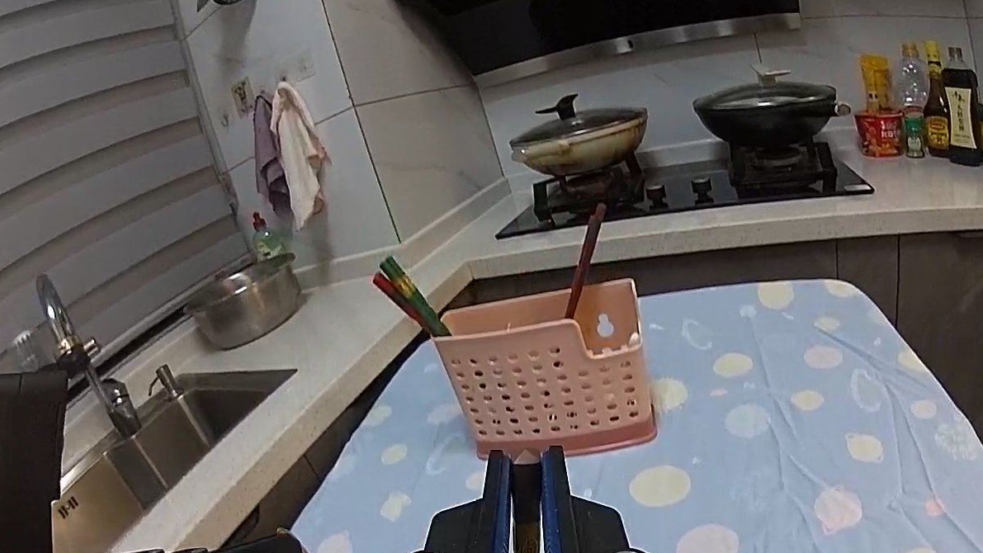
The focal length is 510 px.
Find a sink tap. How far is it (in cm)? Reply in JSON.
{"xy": [110, 390], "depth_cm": 71.1}
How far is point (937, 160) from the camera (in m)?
0.848
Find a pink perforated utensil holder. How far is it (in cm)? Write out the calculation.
Location: (536, 379)
Opposite edges: (456, 392), (645, 359)
Apparent span = √((645 - 456)² + (392 - 359)²) = 192 px
Actual span ≈ 18.0 cm
Depth = focal length × actual span / apparent span = 510 × 18.0 / 192 = 47.8 cm
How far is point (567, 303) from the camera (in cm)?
48.7
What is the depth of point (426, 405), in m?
0.642
